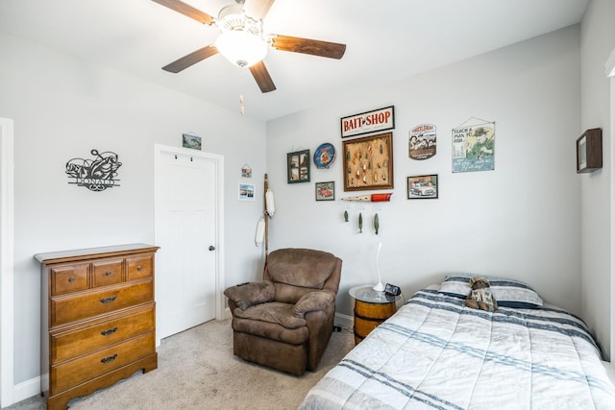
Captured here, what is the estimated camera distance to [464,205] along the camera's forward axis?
2.55 metres

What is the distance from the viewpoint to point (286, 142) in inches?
154

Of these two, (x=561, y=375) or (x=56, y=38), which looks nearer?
(x=561, y=375)

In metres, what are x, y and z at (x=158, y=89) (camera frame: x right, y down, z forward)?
(-1.59, -1.23, 2.94)

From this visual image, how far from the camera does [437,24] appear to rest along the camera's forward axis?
6.65ft

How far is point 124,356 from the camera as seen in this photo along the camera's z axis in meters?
2.25

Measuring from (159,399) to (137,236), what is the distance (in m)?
1.48

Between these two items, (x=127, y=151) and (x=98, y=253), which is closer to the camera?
(x=98, y=253)

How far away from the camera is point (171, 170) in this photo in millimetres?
3113

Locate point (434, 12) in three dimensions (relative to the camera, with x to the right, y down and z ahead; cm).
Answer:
(87, -132, 189)

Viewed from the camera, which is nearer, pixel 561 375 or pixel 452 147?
pixel 561 375

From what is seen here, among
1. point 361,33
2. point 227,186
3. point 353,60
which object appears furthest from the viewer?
point 227,186

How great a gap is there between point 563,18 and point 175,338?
177 inches

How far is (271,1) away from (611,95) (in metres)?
1.84

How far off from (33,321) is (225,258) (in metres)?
1.81

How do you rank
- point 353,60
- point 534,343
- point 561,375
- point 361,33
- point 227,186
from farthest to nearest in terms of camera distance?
point 227,186 > point 353,60 > point 361,33 > point 534,343 > point 561,375

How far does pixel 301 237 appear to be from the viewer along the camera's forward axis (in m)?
3.72

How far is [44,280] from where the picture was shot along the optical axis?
212cm

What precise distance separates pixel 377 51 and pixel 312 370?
2.78 m

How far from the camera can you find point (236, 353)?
8.32 ft

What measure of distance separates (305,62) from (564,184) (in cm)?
234

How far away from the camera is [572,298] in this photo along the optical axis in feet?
6.89

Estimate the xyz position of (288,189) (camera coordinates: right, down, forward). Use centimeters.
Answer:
(-26, -22, 388)
